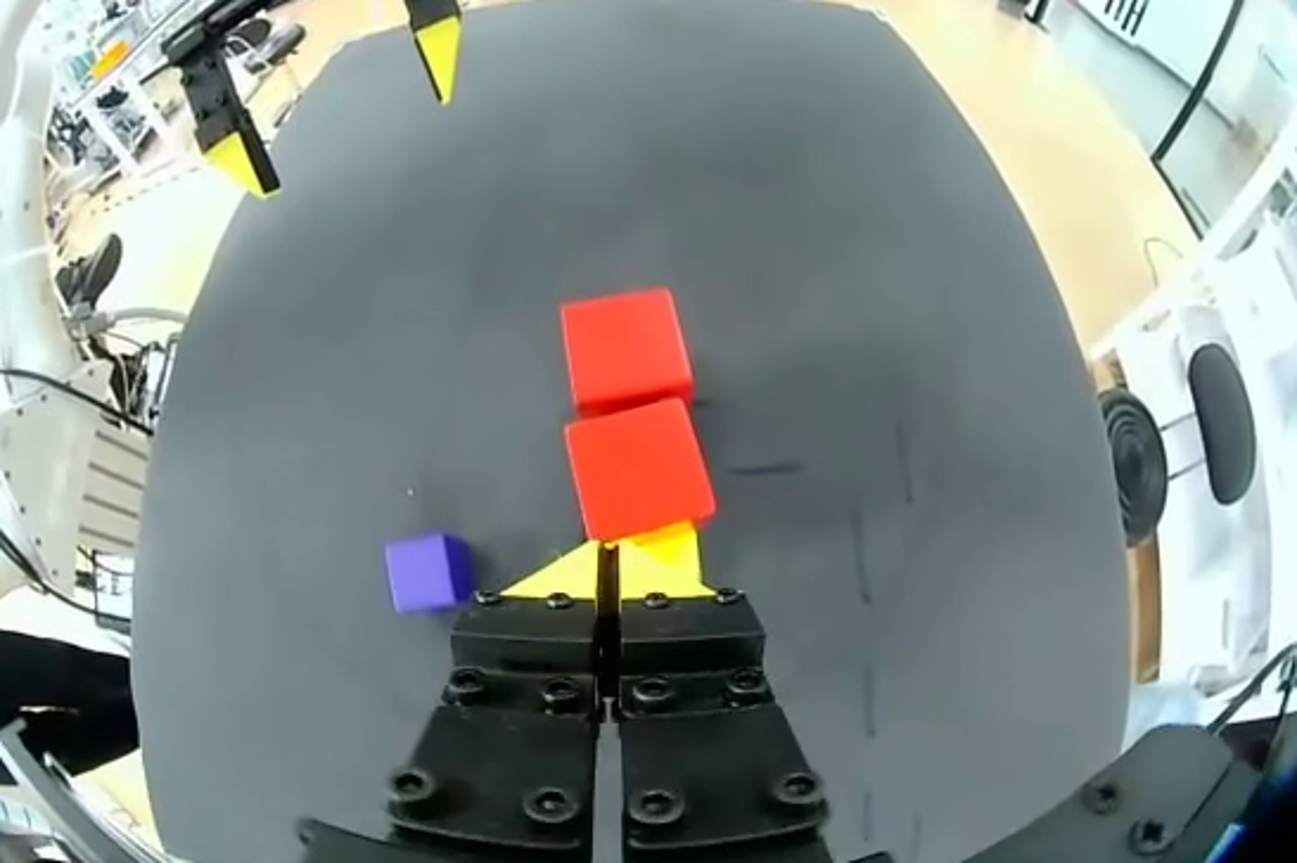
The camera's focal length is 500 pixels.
Question: Taking x as the pixel column, increasing rightward, which object would argmin over x return: the purple cube located at (x=430, y=572) or the small red cube located at (x=636, y=458)?
Answer: the purple cube

Question: If the image were rotated by four quarter turns, would the purple cube located at (x=430, y=572) sit on the left or right?
Answer: left

Question: If an editor dragged the two together until they overlapped, respecting occlusion by depth, which of the small red cube located at (x=636, y=458) or the purple cube located at (x=430, y=572) would get covered?
Answer: the purple cube

